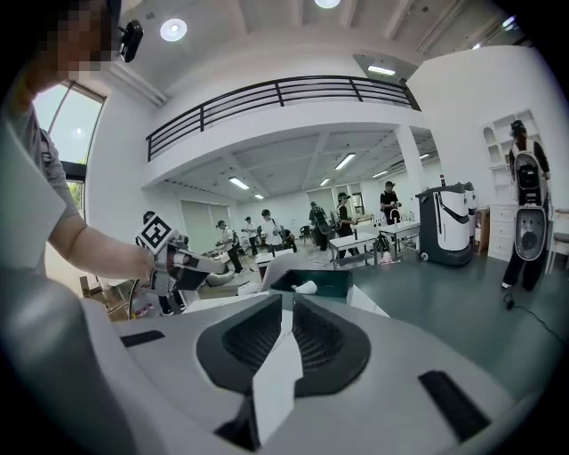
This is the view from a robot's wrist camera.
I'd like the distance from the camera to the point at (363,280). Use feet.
5.5

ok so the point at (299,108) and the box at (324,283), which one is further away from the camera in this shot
point at (299,108)

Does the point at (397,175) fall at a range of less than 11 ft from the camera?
No.

